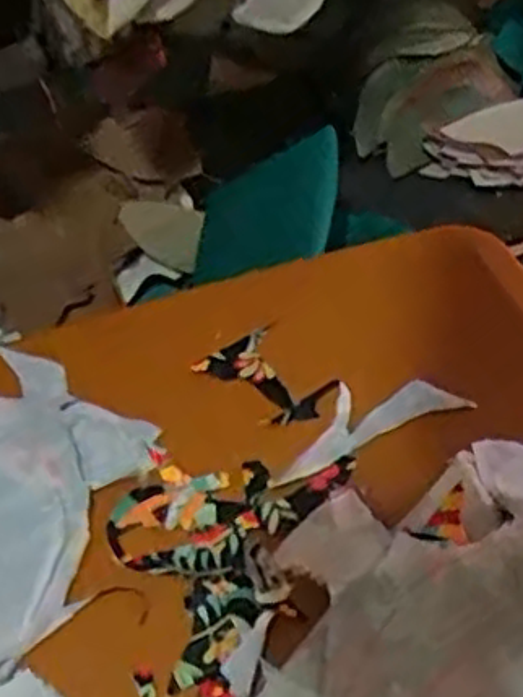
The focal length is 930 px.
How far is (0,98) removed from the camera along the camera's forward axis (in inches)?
30.97

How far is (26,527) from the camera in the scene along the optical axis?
392mm

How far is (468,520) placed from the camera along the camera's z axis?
345 millimetres

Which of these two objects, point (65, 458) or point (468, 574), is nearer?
point (468, 574)

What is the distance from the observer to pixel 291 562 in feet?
1.178

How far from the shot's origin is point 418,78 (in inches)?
25.53

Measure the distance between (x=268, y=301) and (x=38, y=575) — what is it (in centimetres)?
16.2

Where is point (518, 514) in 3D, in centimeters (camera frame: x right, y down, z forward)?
(9.8, 6.3, 34.3)

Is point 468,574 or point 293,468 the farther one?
point 293,468

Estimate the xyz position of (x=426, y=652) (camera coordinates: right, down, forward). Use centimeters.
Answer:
(5.5, 10.0, 30.3)

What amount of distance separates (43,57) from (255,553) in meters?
0.546

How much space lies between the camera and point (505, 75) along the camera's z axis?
0.663 metres

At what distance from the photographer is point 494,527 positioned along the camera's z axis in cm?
34.1

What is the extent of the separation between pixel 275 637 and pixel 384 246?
0.211 meters

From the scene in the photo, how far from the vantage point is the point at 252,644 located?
1.103ft

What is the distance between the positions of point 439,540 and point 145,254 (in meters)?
0.342

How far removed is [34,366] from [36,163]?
34.9cm

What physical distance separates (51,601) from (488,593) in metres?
0.168

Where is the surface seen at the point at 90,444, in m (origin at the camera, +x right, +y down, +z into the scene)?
(-0.071, 0.041, 0.415)

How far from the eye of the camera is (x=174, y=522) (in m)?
0.384

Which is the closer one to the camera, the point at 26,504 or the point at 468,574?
the point at 468,574
